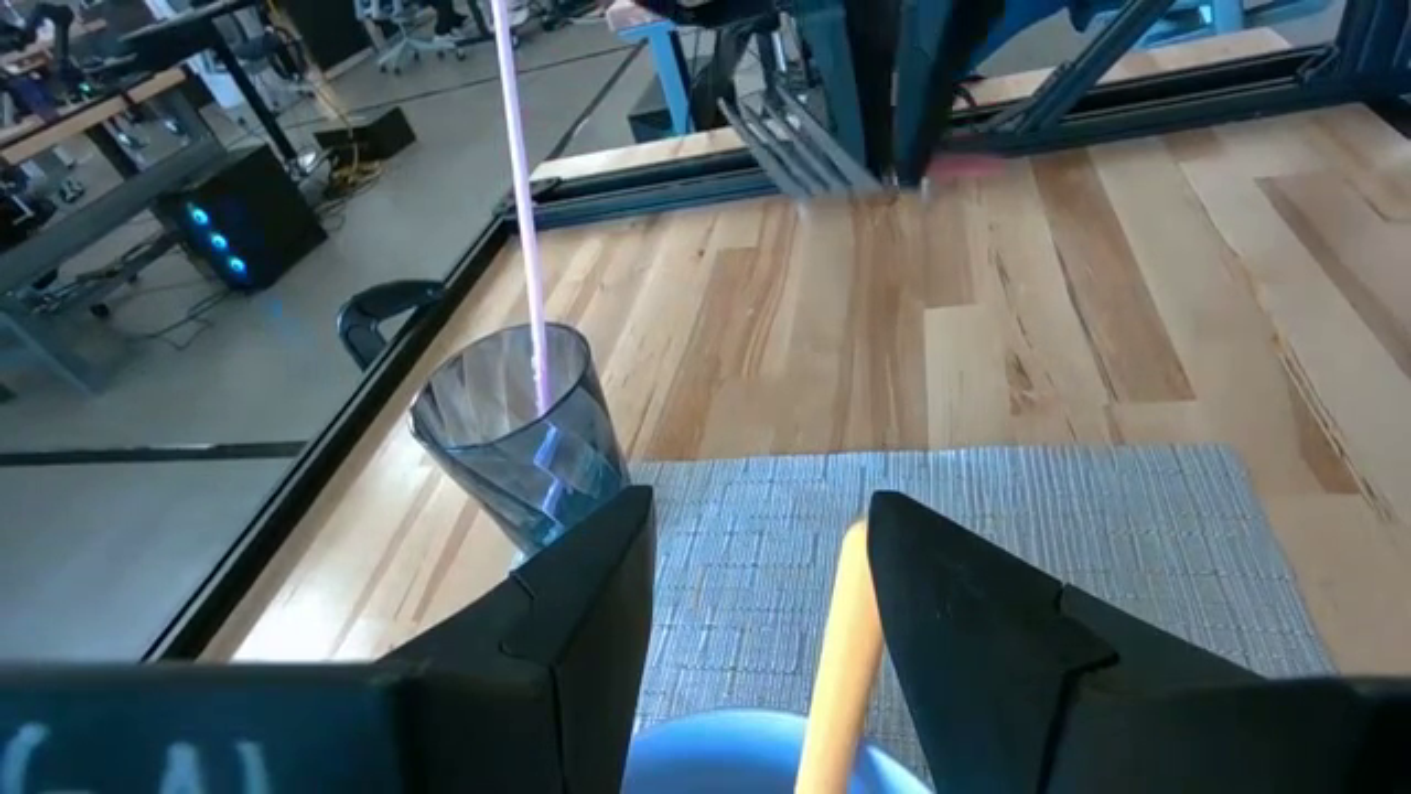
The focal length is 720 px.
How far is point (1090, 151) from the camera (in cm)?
62.7
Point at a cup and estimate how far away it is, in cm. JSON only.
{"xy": [536, 464], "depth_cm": 33.1}
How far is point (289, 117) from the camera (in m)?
4.929
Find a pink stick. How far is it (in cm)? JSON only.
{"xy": [525, 210], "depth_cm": 35.7}
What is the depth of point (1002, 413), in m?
0.421
